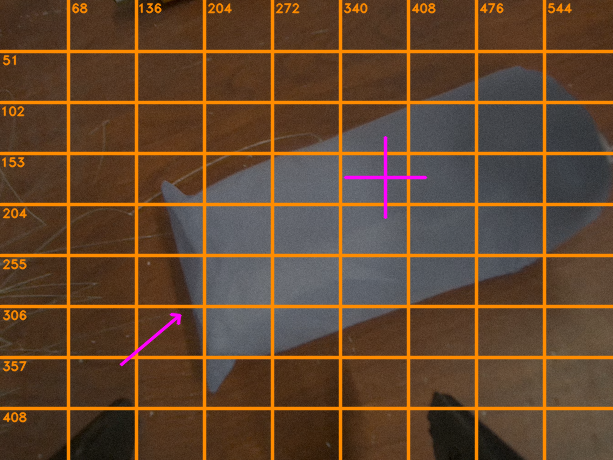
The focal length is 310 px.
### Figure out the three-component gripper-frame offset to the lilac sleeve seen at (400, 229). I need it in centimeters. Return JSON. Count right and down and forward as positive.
{"right_cm": 4.7, "down_cm": -3.1, "forward_cm": 5.1}

